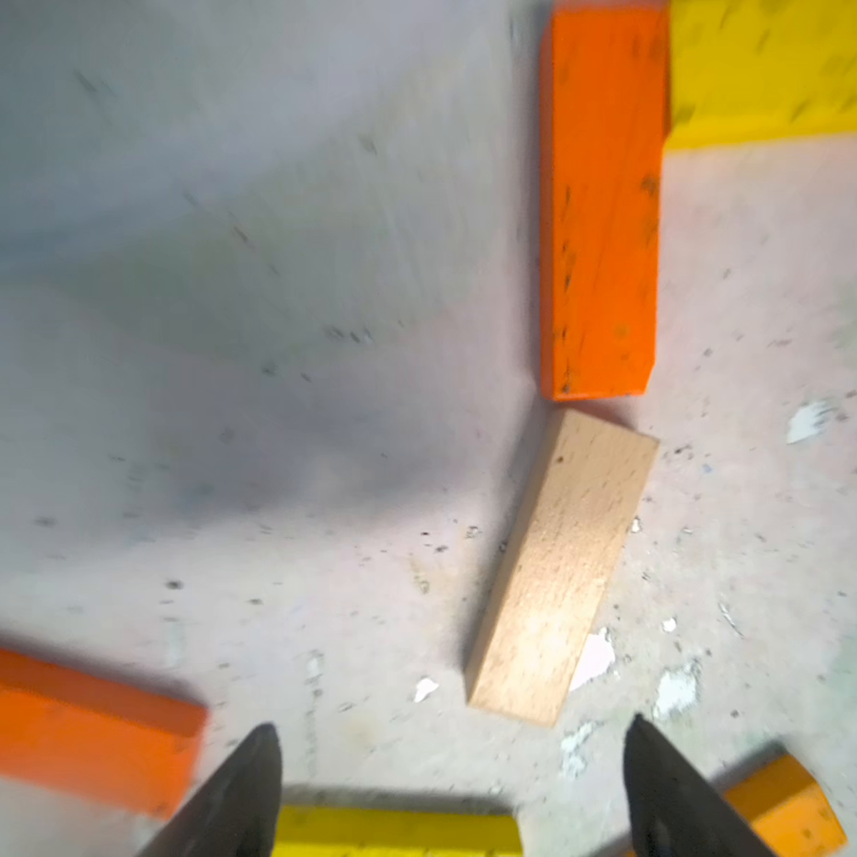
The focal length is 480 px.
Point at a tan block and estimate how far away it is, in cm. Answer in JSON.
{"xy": [563, 568], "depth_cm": 13.5}
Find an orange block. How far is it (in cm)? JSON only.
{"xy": [597, 201], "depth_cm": 11.8}
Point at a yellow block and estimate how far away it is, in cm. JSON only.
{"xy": [835, 66], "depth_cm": 11.6}
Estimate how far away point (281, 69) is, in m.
0.121
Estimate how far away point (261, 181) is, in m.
0.125
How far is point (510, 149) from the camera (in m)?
0.127
